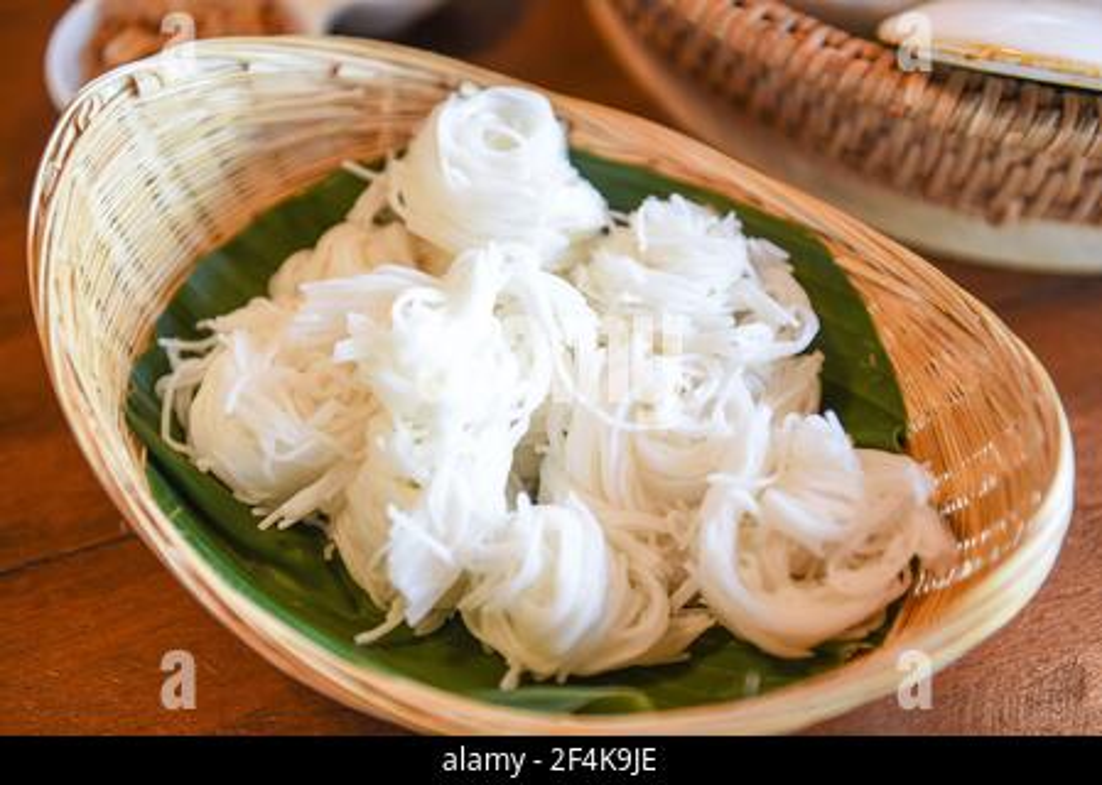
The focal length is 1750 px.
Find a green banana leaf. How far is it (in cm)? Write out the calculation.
Position in the image: (452, 653)
Opposite edges: (150, 469), (894, 447)
Apparent span = √((894 - 150)² + (469 - 447)²) = 744 px
Real span ≈ 18.2 cm
Distance = focal length · real span / apparent span = 1750 · 18.2 / 744 = 42.8 cm
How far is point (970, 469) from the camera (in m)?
0.423
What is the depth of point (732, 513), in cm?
40.9
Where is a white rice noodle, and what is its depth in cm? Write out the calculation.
Position in the image: (811, 533)
Opposite edges: (700, 587), (928, 477)
Apparent span = √((928 - 700)² + (587 - 477)²) = 253 px
Real span ≈ 5.9 cm
Distance = focal length · real span / apparent span = 1750 · 5.9 / 253 = 40.8 cm
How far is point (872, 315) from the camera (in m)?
0.460
